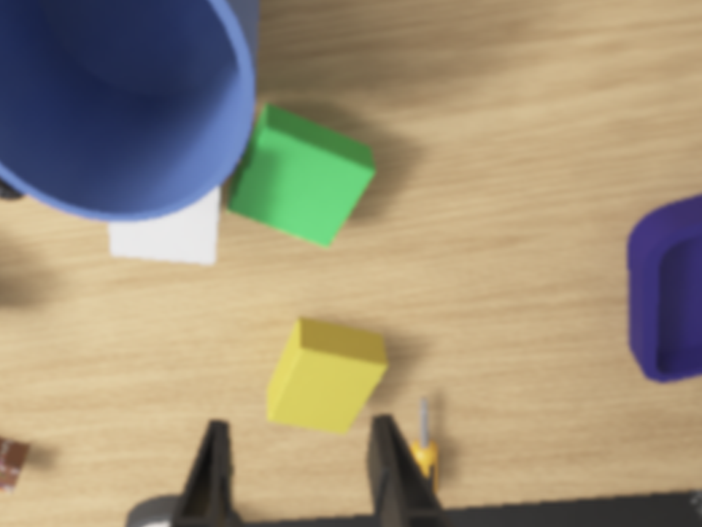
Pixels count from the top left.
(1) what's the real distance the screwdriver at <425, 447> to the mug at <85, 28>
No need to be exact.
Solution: 30 cm.
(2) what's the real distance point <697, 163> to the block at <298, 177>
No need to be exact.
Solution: 17 cm.
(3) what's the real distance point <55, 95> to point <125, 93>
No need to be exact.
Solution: 4 cm.
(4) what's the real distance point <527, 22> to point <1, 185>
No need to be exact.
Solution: 21 cm.
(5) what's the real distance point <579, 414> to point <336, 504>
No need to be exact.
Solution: 18 cm.
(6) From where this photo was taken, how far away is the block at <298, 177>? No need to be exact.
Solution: 26 cm.
